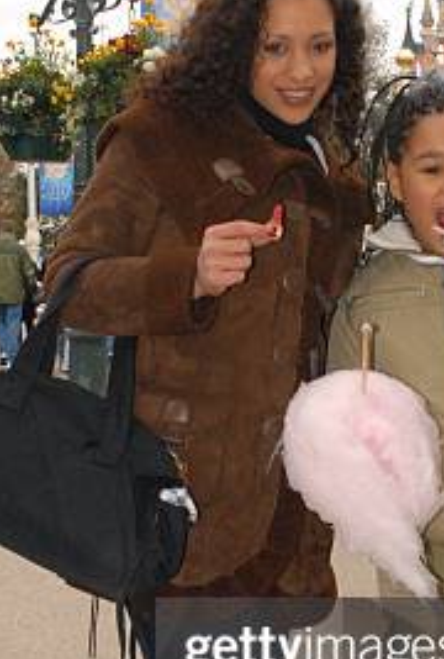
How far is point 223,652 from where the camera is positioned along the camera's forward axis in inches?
89.7

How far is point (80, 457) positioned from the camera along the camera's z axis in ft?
7.05

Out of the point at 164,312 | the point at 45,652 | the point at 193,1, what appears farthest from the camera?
the point at 45,652

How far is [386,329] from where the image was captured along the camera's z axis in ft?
7.36

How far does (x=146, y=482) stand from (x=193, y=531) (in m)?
0.13

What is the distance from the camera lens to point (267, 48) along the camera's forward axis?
2316mm

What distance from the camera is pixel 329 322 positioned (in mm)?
2374

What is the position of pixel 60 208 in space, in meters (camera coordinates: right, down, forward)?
(-3.45, -2.57, 28.71)

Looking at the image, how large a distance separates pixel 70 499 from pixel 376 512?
0.49 meters

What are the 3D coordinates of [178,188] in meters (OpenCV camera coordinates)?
(-0.07, -0.24, 2.25)

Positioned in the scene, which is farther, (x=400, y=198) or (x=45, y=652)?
(x=45, y=652)

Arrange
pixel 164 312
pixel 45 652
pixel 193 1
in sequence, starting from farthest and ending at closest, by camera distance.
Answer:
pixel 45 652 → pixel 193 1 → pixel 164 312

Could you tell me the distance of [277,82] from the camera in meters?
2.31

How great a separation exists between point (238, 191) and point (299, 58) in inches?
10.2

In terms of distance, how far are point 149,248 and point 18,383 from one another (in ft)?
1.05

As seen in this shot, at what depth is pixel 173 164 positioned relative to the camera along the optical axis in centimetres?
225

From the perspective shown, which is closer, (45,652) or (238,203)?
(238,203)

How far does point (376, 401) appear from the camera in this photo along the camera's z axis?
211 centimetres

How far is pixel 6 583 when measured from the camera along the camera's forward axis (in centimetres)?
575

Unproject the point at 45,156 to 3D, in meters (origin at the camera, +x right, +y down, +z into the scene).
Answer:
(-1.47, -1.44, 11.26)

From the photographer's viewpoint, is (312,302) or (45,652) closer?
(312,302)

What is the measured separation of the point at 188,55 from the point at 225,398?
0.60m

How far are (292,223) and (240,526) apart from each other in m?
0.52
